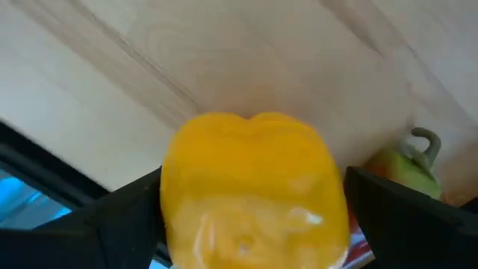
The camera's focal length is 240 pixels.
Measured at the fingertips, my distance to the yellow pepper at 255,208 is 3.4 cm.
